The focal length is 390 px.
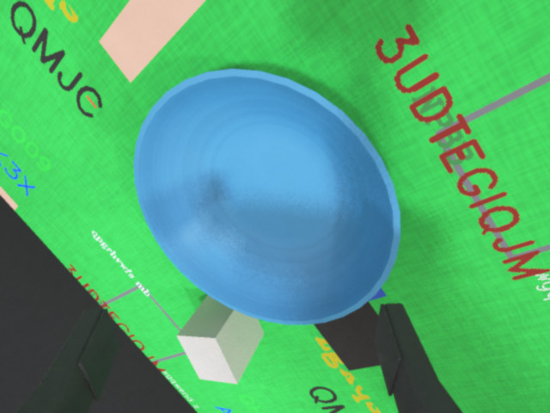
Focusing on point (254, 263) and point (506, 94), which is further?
point (254, 263)

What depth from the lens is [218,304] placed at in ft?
0.915

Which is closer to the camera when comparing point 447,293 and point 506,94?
point 506,94

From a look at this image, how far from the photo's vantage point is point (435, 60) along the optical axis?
16.7cm

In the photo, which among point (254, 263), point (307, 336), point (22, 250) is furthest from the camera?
point (22, 250)

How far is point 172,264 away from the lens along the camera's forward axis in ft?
0.985

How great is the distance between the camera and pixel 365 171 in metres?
0.184

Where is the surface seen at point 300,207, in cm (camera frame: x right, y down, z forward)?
(1.5, 0.1, 22.5)

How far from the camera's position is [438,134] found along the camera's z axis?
0.595 ft

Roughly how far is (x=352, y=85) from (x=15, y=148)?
10.53 inches

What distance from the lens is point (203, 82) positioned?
0.575 feet

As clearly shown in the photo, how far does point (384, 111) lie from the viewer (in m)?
0.185

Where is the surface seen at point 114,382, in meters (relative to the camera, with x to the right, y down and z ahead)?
(-0.252, 0.276, 0.609)

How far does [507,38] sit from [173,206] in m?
0.189

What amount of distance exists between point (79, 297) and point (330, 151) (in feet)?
1.868

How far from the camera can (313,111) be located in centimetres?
18.0

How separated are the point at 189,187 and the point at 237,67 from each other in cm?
7.8
